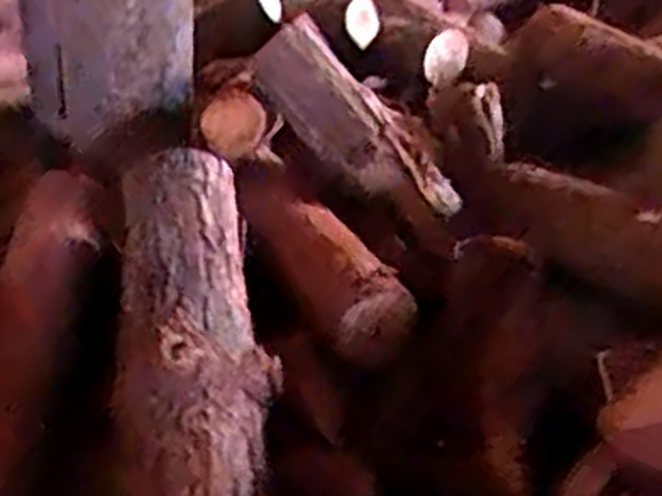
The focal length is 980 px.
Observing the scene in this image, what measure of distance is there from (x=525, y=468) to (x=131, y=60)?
59.8 centimetres

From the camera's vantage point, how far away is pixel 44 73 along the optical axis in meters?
1.211

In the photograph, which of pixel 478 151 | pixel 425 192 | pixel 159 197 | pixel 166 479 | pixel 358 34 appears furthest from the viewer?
pixel 358 34

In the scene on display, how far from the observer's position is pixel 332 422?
101.2 centimetres

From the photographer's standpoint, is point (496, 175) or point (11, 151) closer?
point (496, 175)

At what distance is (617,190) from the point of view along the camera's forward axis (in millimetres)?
1037

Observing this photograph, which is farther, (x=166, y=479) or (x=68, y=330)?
(x=68, y=330)

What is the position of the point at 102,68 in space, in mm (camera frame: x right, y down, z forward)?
(-255, -200, 1074)

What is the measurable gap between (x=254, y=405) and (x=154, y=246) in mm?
213

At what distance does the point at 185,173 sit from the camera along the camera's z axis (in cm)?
102.4

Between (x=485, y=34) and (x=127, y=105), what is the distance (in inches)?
29.31

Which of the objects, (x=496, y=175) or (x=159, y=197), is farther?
(x=496, y=175)

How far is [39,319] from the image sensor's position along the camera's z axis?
3.608 ft

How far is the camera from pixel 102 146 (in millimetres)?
1091

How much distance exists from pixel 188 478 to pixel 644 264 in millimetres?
552

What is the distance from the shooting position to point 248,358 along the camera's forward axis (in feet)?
2.946

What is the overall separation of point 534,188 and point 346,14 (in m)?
0.459

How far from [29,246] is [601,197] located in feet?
2.120

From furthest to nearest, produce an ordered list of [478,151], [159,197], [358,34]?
[358,34] → [478,151] → [159,197]

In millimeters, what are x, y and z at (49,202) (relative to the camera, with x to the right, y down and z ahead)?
(-327, -53, 1121)

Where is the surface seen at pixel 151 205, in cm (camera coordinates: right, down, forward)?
(-18.6, -4.4, 100.3)

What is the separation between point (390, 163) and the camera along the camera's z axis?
3.838ft

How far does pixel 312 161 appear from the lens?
123.4cm
